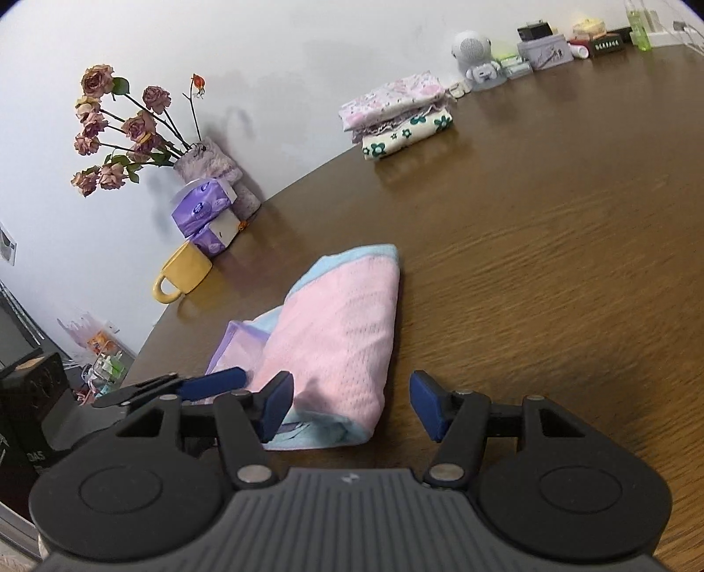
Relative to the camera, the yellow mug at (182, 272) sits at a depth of 611 millimetres.
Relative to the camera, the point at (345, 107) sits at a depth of 477 millimetres.
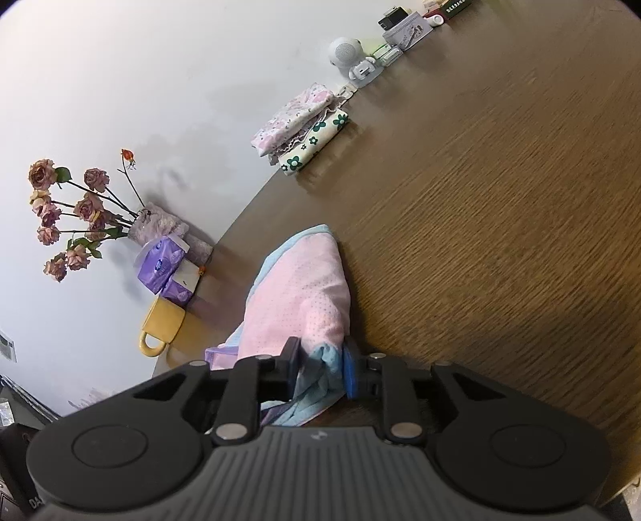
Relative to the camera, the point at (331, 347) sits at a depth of 133 millimetres.
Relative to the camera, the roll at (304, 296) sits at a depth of 168 millimetres.
